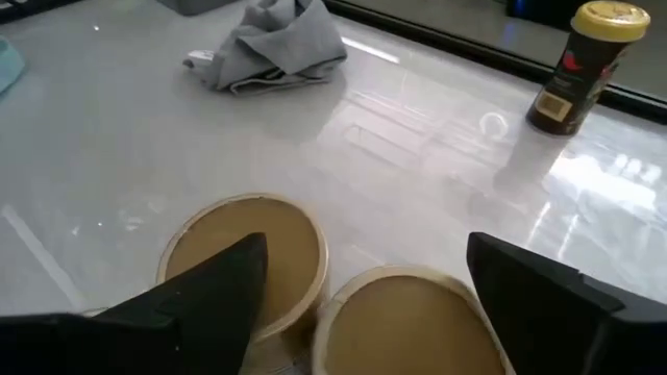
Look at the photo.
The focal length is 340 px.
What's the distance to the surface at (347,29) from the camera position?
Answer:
48.5 centimeters
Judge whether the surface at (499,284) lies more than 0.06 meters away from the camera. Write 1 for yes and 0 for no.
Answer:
1
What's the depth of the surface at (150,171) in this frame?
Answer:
30.6 centimeters
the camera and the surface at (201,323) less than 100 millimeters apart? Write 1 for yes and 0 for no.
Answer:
1
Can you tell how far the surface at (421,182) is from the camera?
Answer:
29.8 centimeters
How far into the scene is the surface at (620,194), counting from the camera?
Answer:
29.1 centimeters
